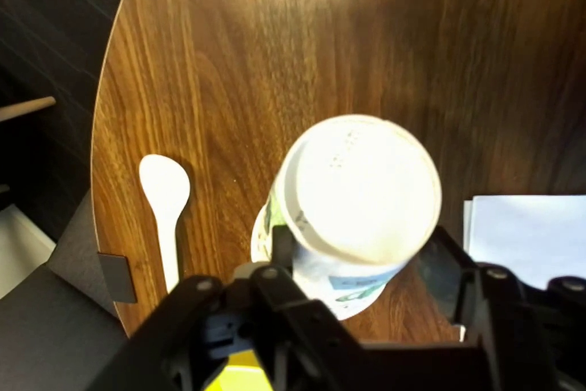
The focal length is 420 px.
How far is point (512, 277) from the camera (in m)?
0.123
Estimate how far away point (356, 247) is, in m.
0.158
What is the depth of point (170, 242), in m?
0.317
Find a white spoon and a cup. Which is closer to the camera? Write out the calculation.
White spoon: at (164, 177), depth ≈ 29.1 cm
Cup: at (354, 200), depth ≈ 15.8 cm
Comparison: 15.8 < 29.1
Answer: cup
